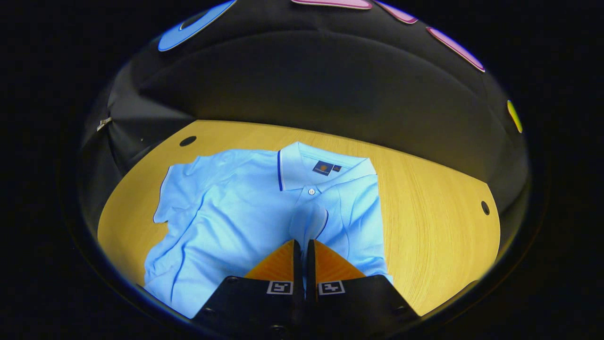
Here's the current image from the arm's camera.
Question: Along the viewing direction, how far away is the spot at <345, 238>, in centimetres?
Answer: Looks like 15.5 centimetres.

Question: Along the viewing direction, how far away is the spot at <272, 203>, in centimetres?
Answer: Looks like 19.2 centimetres.

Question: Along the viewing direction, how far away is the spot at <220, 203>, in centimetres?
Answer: Looks like 18.3 centimetres.

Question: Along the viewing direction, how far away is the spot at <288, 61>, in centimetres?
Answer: Looks like 18.5 centimetres.

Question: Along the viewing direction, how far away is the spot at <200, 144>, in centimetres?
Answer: Looks like 28.7 centimetres.

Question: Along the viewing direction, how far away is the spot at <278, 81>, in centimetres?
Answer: Looks like 22.8 centimetres.

